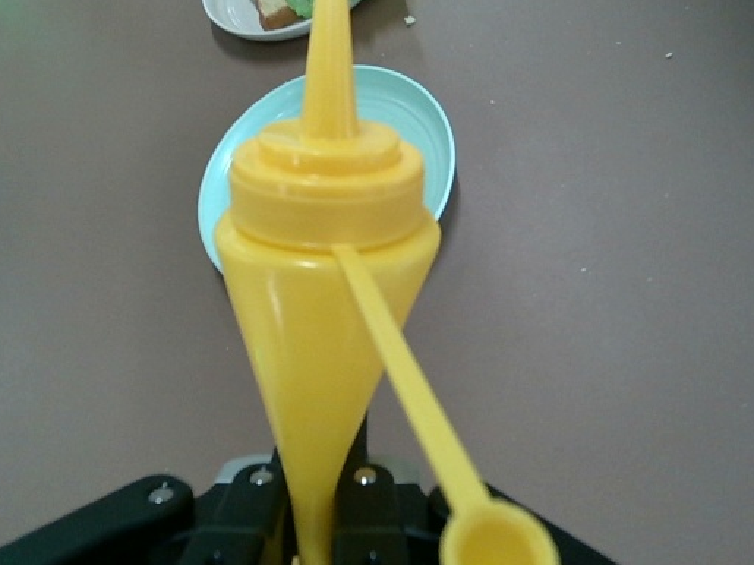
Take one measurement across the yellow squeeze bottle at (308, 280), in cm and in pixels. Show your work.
Actual span: about 4.1 cm
Opposite edges: (232, 300), (437, 247)
Span in the image = sqrt((437 - 232)^2 + (300 - 247)^2) = 212 px
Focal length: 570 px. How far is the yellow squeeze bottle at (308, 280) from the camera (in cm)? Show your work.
Distance from the camera = focal length * actual span / span in the image = 570 * 4.1 / 212 = 11.0 cm
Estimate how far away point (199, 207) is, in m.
0.428
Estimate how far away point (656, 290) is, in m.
0.327
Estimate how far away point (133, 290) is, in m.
0.447
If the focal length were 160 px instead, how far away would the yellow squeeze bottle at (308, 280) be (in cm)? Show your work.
Distance from the camera = focal length * actual span / span in the image = 160 * 4.1 / 212 = 3.1 cm
